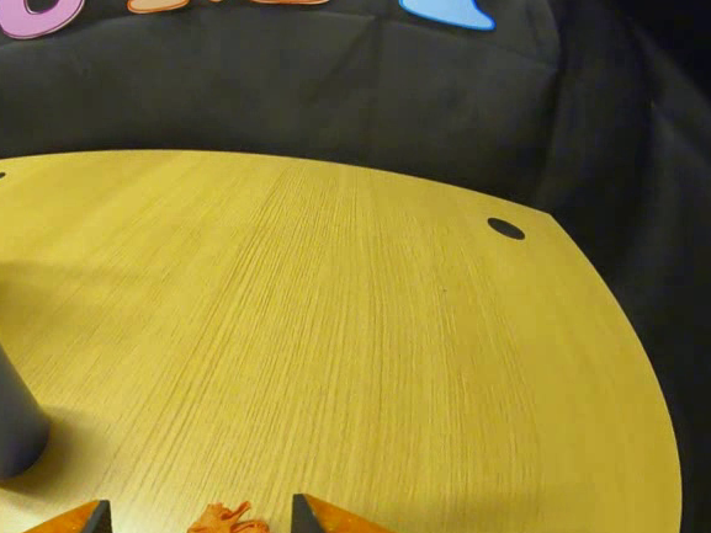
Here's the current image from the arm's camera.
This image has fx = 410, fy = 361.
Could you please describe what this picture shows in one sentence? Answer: A yellowish wood-grain tabletop stands in front of a black cloth with colourful shapes at the top, with a dark rounded object at the left edge and orange-tipped gripper fingers near a small crumpled orange item at the bottom.
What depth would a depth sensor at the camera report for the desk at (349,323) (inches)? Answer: 11.1
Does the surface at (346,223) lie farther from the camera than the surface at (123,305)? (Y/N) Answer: Y
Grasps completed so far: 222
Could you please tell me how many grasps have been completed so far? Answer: 222 grasps
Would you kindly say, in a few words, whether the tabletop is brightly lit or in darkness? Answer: It is brightly lit.
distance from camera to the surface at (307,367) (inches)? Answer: 9.3
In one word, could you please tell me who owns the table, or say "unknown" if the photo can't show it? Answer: Unknown
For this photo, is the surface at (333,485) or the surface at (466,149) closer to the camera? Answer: surface at (333,485)
